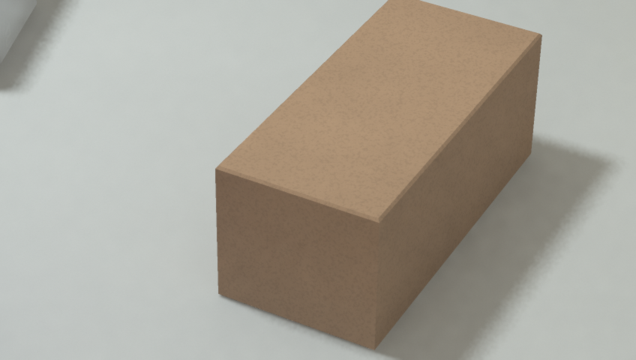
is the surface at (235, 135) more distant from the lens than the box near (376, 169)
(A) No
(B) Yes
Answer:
B
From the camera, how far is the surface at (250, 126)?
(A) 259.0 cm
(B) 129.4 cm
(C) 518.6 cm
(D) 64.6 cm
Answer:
D
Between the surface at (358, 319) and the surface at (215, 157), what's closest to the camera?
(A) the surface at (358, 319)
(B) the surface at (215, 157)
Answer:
A
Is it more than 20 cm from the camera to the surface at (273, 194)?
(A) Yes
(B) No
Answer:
A
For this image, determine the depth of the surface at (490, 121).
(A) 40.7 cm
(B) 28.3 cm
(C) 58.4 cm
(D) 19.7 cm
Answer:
C
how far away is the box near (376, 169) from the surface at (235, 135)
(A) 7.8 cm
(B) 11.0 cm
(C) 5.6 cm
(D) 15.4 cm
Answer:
B
